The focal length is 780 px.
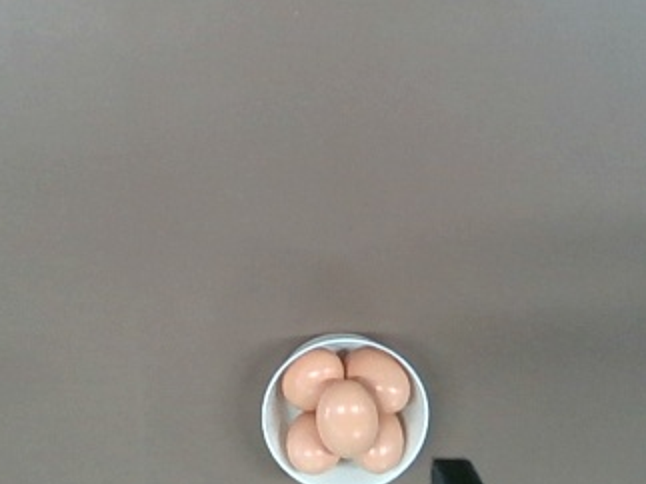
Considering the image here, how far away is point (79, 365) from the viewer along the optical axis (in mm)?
588

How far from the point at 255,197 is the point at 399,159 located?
4.26 inches

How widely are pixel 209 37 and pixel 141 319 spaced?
0.709ft

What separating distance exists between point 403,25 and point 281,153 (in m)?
0.125

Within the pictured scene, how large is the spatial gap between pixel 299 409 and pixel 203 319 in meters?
0.098

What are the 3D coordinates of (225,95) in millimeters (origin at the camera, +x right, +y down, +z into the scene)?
(-71, -106, 548)

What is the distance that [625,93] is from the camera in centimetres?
56.5

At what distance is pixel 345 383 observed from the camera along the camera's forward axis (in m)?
0.546

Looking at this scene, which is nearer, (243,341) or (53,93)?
(53,93)

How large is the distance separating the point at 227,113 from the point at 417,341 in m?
0.223

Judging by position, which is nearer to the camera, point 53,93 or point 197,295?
point 53,93

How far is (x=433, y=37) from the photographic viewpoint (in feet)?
1.797

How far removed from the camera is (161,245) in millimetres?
570

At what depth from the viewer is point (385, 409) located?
55.6 centimetres

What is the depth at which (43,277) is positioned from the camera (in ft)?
1.870

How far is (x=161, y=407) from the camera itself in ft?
1.968

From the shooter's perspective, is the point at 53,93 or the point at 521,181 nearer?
the point at 53,93

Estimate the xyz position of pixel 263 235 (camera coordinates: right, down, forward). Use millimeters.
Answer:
(-45, -6, 573)

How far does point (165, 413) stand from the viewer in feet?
1.972

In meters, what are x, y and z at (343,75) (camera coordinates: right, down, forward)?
(0.014, -0.120, 0.550)

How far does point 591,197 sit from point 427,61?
15.7 cm
